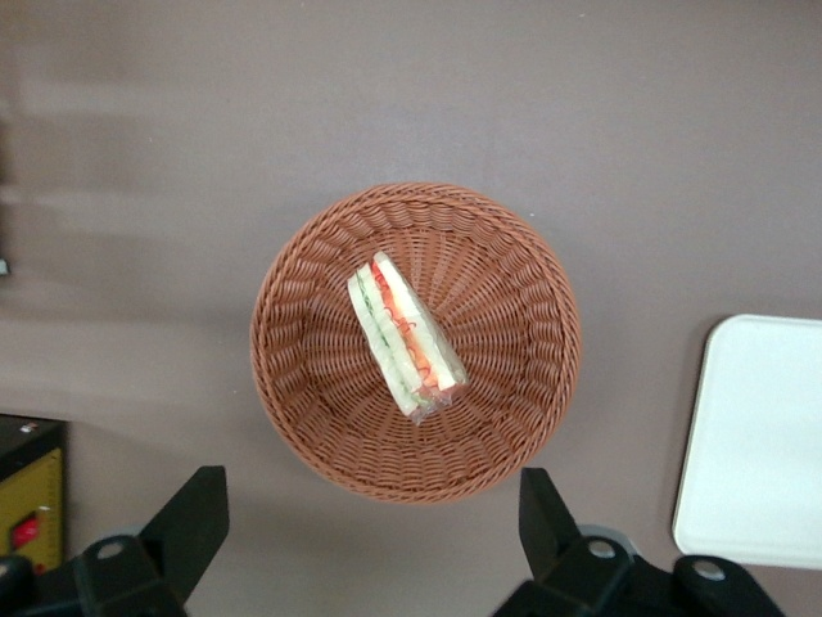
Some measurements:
Question: Left or right: where is the basket at pixel (492, 283) relative to the jaws? Format: JSON
Answer: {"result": "right"}

Question: how far is the hand from the sandwich at pixel (424, 372) at the finger tips
Answer in inches. Format: JSON
Answer: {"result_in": 8.5}

Question: What is the depth gap between the gripper fingertips and the basket at pixel (492, 283), along the approach direction only in inches? Format: JSON
Answer: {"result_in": 12.5}

